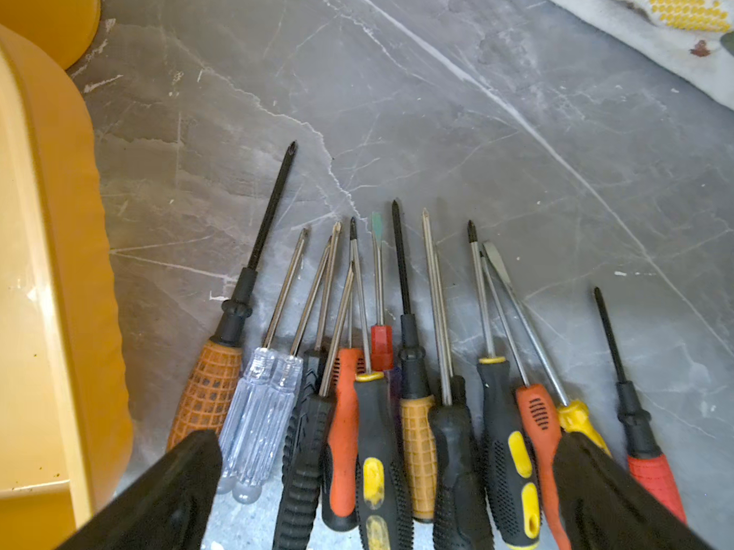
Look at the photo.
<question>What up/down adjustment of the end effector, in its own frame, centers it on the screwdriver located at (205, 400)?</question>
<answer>Down: 7.0 cm.</answer>
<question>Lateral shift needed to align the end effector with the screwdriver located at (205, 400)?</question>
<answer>Left: 9.4 cm.</answer>
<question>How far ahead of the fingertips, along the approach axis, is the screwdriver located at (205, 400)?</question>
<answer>7.7 cm.</answer>
